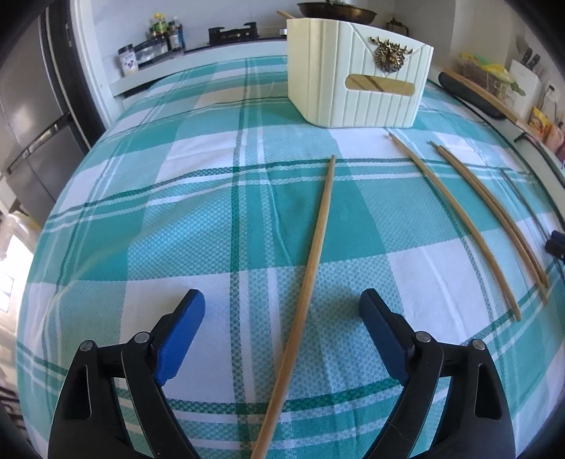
Checking: how far is the cream ribbed utensil holder @ <356, 71> from my camera right now? A rough figure will do. Answer: roughly 0.16 meters
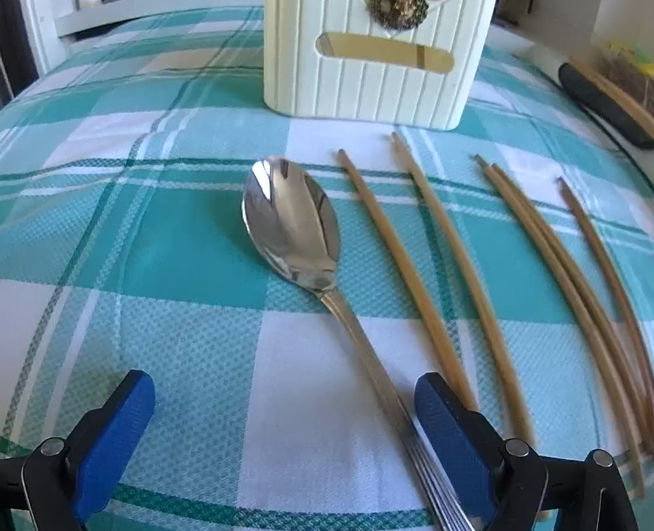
Checking: how far is the cream ribbed utensil holder @ <373, 36> from my camera right now? A rough figure will do. Answer: roughly 0.18 meters
